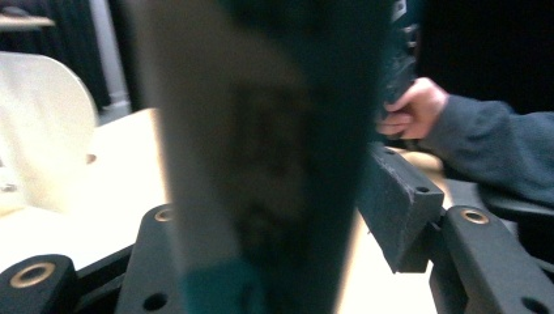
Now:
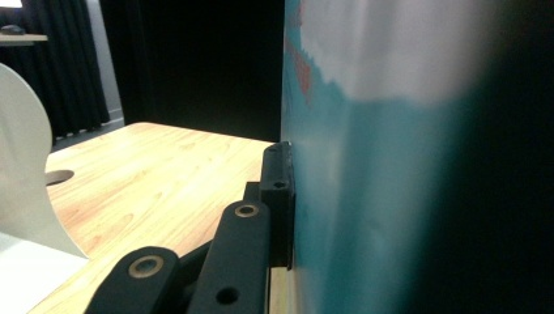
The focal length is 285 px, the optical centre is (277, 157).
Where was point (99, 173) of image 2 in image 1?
[119, 156]
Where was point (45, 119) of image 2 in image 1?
[87, 107]
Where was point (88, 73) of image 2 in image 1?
[89, 56]
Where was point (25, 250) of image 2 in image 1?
[64, 224]
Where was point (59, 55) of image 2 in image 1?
[60, 37]
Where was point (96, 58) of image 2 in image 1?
[96, 40]
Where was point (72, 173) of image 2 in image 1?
[94, 157]
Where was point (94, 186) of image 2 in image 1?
[116, 168]
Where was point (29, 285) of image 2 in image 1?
[73, 254]
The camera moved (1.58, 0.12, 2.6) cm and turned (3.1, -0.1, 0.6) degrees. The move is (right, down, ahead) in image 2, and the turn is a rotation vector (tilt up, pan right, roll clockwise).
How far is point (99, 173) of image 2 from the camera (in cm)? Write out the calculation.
In image 1: (119, 156)
Lens distortion: small
Corrected for the turn = (119, 156) rotated by (-3.1, 0.1, -0.6) degrees = (120, 173)
Disparity in x = 120 - 99 = 21 px
Pixels from centre = 120 - 277 = -157 px
Depth = (focal length × move right - pixels from centre × move ahead) / disparity = (285 × 1.58 - (-157) × 2.6) / 21 = (450.3 - (-408.2)) / 21 = 858.5 / 21 = 40.9 cm
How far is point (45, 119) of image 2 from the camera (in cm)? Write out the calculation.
In image 1: (87, 107)
Lens distortion: small
Corrected for the turn = (87, 107) rotated by (-3.1, 0.1, -0.6) degrees = (89, 125)
Disparity in x = 89 - 45 = 44 px
Pixels from centre = 89 - 277 = -188 px
Depth = (focal length × move right - pixels from centre × move ahead) / disparity = (285 × 1.58 - (-188) × 2.6) / 44 = (450.3 - (-488.8)) / 44 = 939.1 / 44 = 21.3 cm
